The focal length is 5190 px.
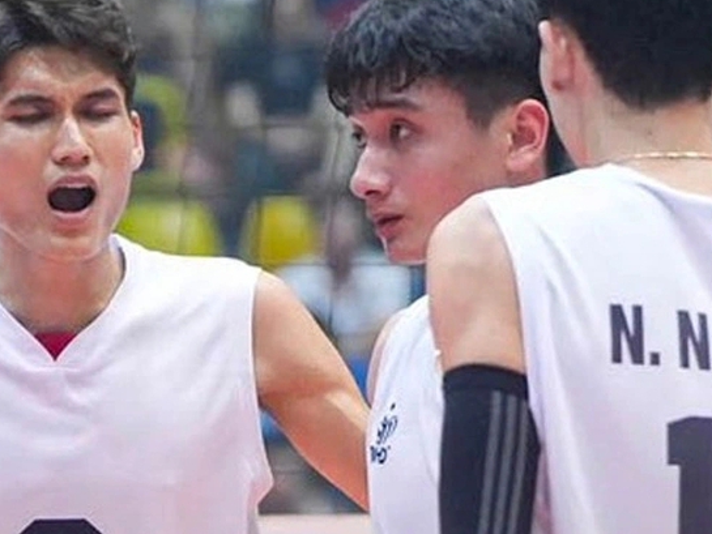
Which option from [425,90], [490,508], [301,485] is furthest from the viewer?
[301,485]

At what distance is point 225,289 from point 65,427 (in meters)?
0.33

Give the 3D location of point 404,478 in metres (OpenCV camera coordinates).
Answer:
(0.05, 0.23, 5.73)

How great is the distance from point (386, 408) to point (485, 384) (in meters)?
1.25

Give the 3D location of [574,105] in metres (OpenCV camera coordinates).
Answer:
(0.21, -0.16, 5.03)

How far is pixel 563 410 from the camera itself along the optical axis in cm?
475

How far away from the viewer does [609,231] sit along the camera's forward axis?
485cm

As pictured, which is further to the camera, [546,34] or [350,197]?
[350,197]

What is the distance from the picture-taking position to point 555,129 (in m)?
5.68

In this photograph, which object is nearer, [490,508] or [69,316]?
[490,508]

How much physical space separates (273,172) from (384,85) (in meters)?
3.29

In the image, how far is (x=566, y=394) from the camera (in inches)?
188

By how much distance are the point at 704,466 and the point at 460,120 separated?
145cm

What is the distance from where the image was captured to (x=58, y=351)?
696cm

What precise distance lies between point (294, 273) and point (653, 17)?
4.57 meters

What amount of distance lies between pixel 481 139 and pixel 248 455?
89 cm

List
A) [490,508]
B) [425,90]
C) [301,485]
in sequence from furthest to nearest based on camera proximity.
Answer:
[301,485]
[425,90]
[490,508]

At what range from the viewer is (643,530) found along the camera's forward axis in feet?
15.7

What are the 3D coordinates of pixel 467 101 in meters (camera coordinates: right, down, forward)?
(0.13, -0.20, 6.17)

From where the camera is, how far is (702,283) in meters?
4.88

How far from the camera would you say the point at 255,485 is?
272 inches

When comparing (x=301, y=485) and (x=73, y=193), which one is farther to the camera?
(x=301, y=485)

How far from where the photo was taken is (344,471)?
7.06 metres
